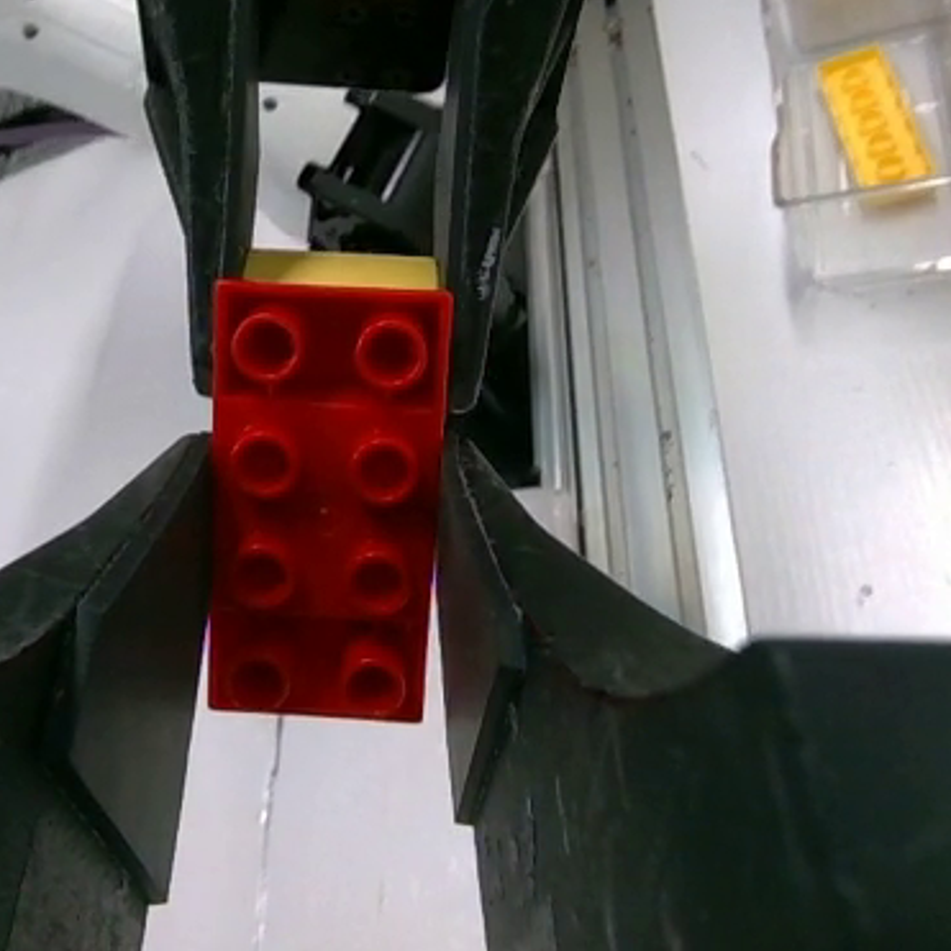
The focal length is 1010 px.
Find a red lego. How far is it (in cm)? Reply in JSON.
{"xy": [331, 375], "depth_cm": 13.5}
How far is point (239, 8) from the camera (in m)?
0.147
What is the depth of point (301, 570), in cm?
13.8
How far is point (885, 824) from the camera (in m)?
0.030
